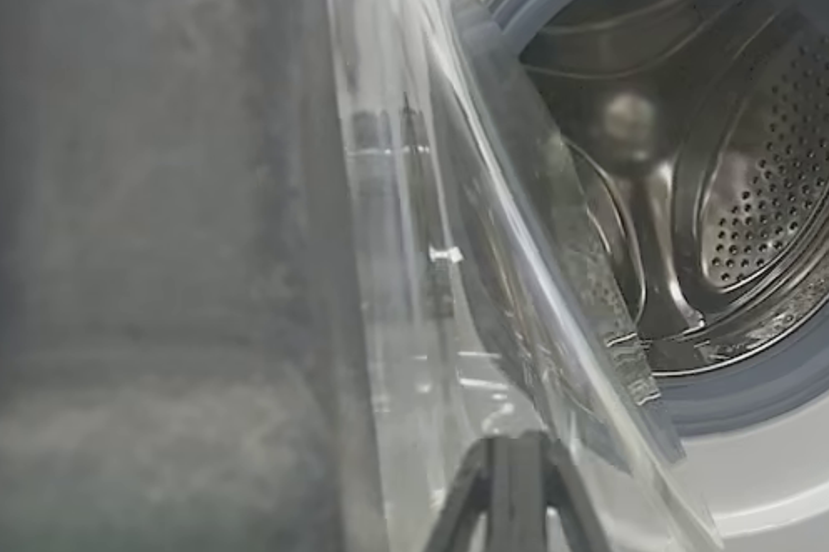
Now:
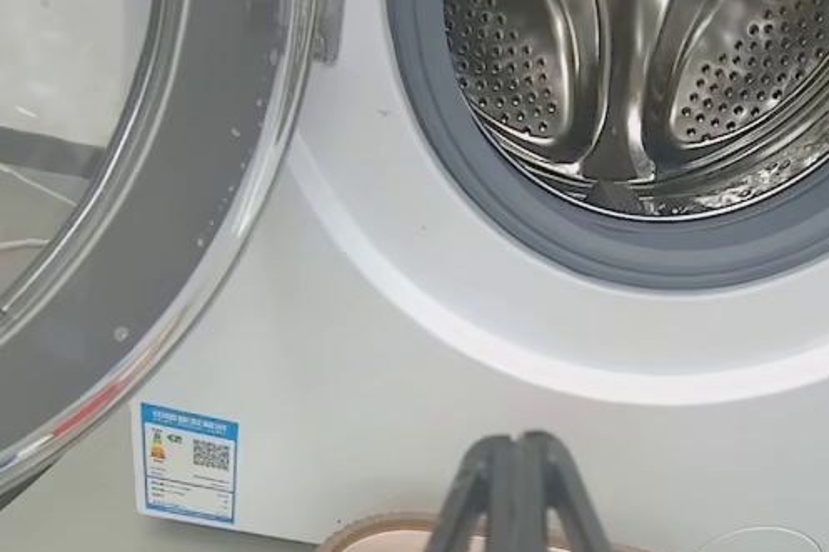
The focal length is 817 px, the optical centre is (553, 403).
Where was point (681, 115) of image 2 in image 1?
[712, 265]
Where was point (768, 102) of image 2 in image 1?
[788, 234]
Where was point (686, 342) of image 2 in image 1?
[759, 473]
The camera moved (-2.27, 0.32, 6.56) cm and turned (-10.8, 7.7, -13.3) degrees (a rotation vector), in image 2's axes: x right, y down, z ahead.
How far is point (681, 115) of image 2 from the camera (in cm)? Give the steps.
Same point in image 1: (712, 265)
Lens distortion: small
With the camera's turn undone = (712, 265) rotated by (10.8, -7.7, 13.3) degrees = (652, 135)
Shift in x = 652 - 681 = -29 px
Pixels from centre = 652 - 553 = 99 px
Depth = (focal length * move right - pixels from centre * move ahead) / shift = (817 * (-2.27) - 99 * 6.56) / (-29) = (-1854.59 - 649.44) / (-29) = -2504.03 / (-29) = 86.3 cm
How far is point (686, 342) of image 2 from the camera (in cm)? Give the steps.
Same point in image 1: (759, 473)
Lens distortion: small
With the camera's turn undone = (759, 473) rotated by (10.8, -7.7, 13.3) degrees = (642, 352)
Shift in x = 642 - 686 = -44 px
Pixels from centre = 642 - 553 = 89 px
Depth = (focal length * move right - pixels from centre * move ahead) / shift = (817 * (-2.27) - 89 * 6.56) / (-44) = (-1854.59 - 583.84) / (-44) = -2438.43 / (-44) = 55.4 cm
